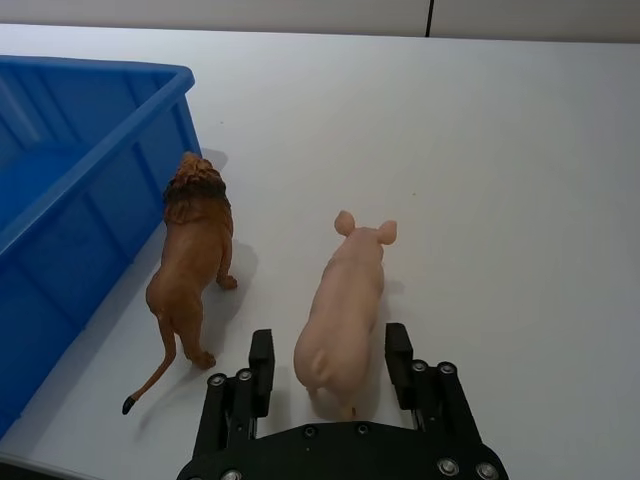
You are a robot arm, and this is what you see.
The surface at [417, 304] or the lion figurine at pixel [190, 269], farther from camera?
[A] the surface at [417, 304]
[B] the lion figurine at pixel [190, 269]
[A]
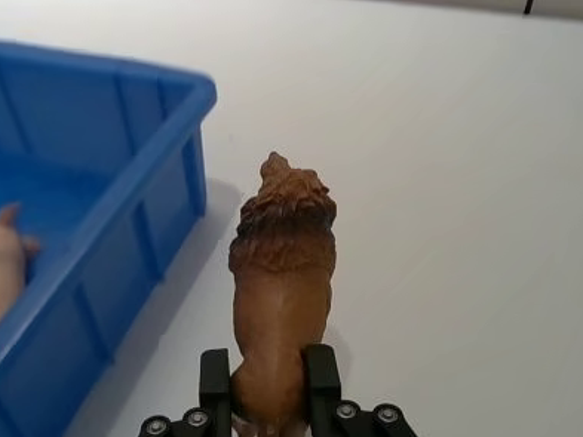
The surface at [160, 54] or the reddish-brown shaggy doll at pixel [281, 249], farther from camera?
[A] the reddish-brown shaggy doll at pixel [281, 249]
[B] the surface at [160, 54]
[B]
